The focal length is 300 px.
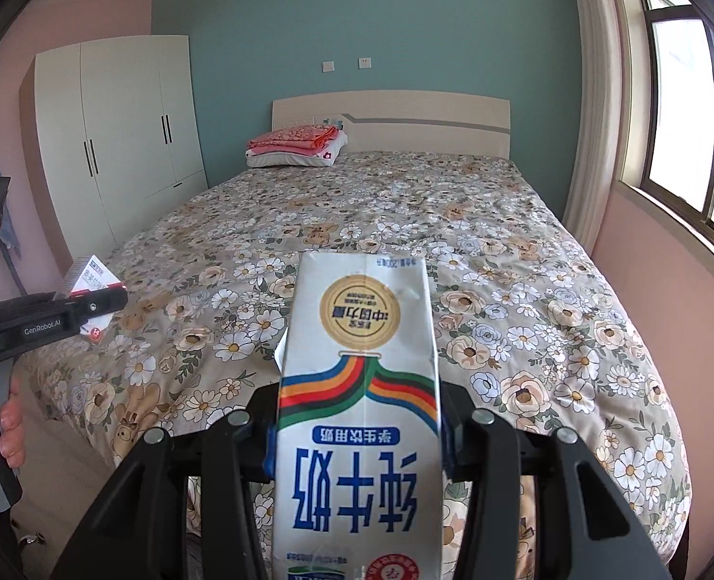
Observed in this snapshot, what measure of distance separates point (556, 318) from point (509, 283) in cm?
14.4

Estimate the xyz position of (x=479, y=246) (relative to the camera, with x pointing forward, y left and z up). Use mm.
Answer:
(769, -342, 122)

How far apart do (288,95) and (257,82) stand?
1.119ft

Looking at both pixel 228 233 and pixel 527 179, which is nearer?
pixel 228 233

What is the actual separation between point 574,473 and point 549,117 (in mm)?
2312

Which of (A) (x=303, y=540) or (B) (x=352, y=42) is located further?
(B) (x=352, y=42)

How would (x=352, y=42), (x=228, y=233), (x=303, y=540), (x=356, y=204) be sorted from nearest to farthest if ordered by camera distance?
(x=303, y=540), (x=228, y=233), (x=356, y=204), (x=352, y=42)

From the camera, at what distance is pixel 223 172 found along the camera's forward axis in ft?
8.049

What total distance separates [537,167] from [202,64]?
299.6 cm

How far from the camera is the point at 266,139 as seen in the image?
175.4 centimetres

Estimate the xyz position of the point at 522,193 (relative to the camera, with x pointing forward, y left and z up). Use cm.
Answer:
(120.1, -79.5, 46.8)

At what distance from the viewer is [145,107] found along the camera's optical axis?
157.6 cm

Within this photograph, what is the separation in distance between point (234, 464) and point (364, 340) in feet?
0.177

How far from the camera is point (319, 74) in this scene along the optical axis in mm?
1782

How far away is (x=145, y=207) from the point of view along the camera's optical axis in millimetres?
1890

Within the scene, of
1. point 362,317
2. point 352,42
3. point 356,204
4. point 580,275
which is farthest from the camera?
point 352,42

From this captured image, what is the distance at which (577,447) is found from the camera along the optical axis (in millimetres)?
53

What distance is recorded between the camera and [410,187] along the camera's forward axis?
4.129 feet

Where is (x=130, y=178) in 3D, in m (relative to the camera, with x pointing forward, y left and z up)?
(1.669, 1.777, 0.873)

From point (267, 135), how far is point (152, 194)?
112.2 centimetres

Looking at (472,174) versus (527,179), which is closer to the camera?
(472,174)

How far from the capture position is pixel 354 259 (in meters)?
0.108

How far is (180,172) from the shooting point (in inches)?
86.12
